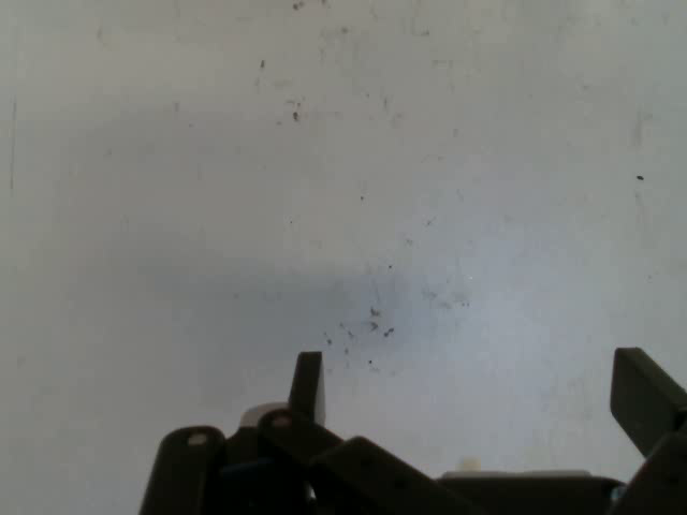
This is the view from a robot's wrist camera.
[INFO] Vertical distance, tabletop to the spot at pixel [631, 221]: 0.0 centimetres
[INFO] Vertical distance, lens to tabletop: 31.5 centimetres
